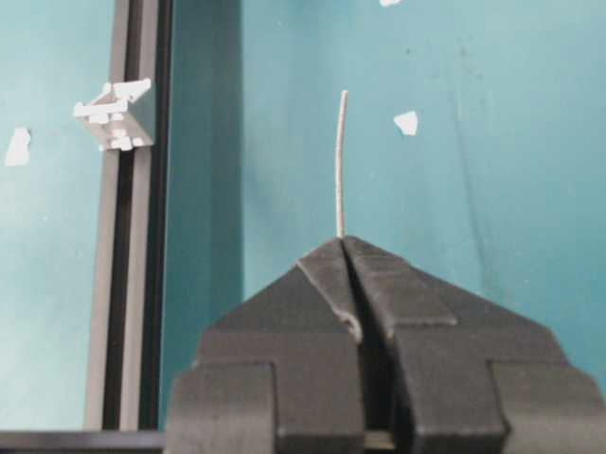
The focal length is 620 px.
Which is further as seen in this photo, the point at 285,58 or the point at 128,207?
the point at 285,58

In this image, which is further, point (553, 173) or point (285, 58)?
point (285, 58)

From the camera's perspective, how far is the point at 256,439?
67mm

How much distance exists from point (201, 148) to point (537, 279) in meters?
0.152

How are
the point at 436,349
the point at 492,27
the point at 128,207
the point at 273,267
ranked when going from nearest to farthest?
the point at 436,349, the point at 128,207, the point at 273,267, the point at 492,27

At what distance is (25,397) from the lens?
249 mm

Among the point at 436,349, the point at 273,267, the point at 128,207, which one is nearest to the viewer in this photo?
the point at 436,349

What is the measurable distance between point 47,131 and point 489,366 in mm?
260

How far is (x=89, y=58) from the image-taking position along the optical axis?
0.974ft

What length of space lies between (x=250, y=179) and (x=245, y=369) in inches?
7.71

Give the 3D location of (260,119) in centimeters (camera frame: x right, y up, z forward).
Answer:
(-1.7, 5.2, 27.5)

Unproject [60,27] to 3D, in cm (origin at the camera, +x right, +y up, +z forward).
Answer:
(-11.9, 10.3, 30.5)

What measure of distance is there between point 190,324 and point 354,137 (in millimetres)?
106

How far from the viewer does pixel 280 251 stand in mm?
255

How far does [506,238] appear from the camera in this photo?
0.805ft

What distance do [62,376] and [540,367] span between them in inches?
8.54

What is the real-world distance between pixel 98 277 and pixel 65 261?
53mm

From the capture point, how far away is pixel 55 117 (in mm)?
289

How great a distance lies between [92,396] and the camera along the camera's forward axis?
207 millimetres

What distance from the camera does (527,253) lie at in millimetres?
242

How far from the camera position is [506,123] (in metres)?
0.260

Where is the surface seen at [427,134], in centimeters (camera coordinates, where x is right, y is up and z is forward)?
(5.5, 4.3, 26.3)

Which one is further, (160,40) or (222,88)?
(222,88)
